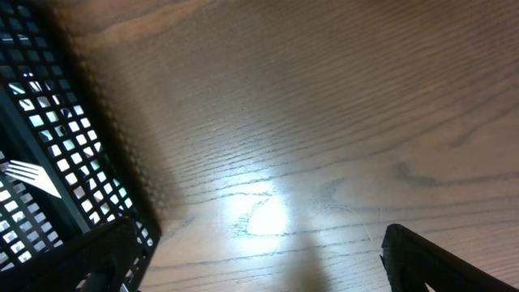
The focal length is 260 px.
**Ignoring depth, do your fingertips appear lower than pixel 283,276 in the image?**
No.

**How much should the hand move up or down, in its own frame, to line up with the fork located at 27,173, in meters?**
Down: 0.064 meters.

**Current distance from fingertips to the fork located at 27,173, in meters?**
0.285 meters.

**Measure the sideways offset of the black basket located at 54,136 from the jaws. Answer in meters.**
Left: 0.154 meters.

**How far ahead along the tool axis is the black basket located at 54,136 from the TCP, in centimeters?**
11.0 centimeters.

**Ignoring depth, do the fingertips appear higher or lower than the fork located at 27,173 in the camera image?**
Lower.

